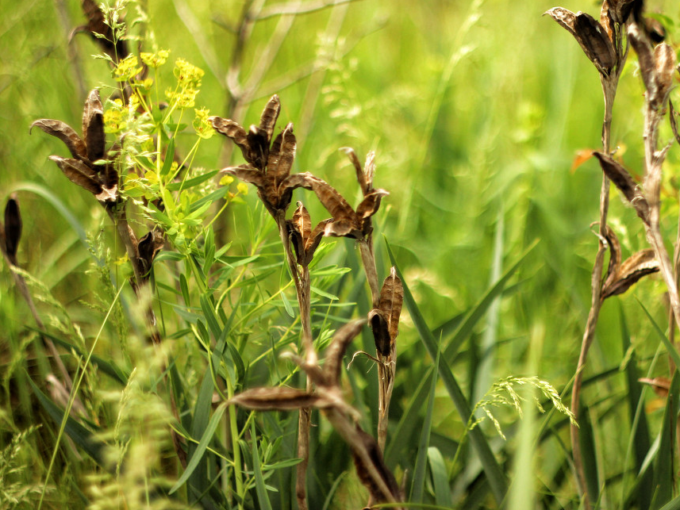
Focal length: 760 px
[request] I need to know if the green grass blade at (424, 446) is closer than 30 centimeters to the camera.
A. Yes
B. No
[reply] B. No
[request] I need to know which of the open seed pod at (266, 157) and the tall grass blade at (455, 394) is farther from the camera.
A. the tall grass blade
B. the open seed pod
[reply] A. the tall grass blade
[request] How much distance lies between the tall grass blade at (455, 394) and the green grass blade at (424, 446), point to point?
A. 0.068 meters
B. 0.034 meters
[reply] B. 0.034 meters
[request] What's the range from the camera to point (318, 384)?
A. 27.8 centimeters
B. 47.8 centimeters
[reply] A. 27.8 centimeters
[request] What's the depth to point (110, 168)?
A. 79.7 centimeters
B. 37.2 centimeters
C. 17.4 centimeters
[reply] B. 37.2 centimeters
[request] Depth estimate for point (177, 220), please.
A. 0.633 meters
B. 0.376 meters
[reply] B. 0.376 meters
